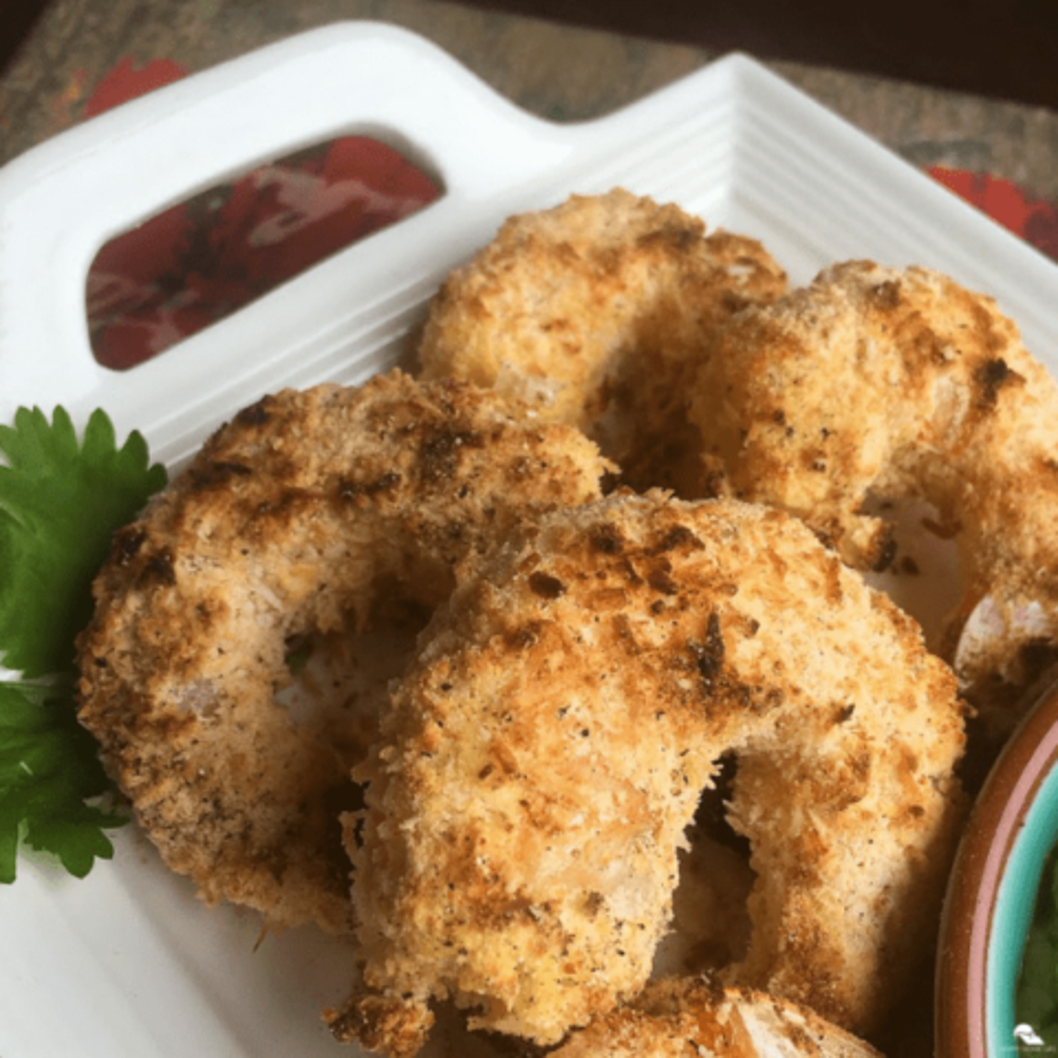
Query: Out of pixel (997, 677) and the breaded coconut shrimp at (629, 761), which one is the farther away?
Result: pixel (997, 677)
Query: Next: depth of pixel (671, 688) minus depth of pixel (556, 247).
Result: roughly -1.5in
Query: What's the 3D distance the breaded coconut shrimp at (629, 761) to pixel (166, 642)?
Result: roughly 2.0in
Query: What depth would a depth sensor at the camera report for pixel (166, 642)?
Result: roughly 7.7in
